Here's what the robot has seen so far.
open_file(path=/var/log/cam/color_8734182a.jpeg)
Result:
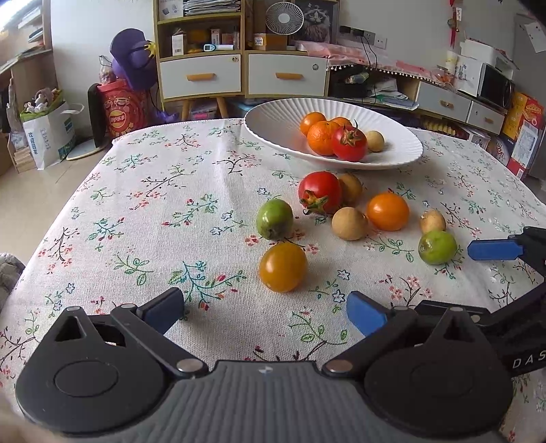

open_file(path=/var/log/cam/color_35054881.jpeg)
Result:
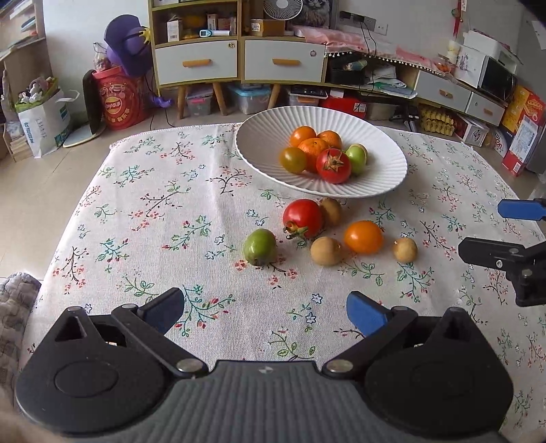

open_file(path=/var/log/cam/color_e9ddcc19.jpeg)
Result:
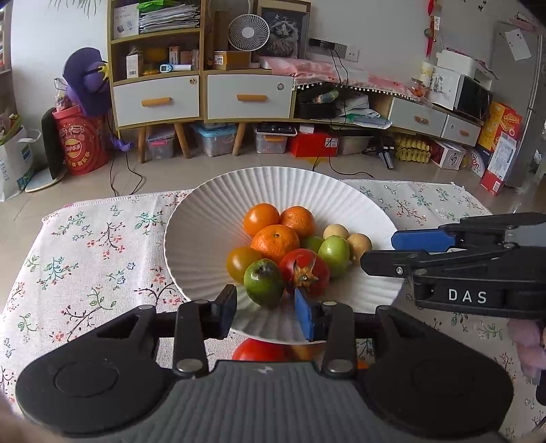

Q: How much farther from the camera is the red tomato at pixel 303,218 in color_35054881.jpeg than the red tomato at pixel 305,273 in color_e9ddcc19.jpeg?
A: 5.5 centimetres
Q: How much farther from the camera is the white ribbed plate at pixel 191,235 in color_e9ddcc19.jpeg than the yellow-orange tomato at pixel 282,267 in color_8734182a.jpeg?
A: 7.0 centimetres
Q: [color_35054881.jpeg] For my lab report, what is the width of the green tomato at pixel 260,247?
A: roughly 2.8 centimetres
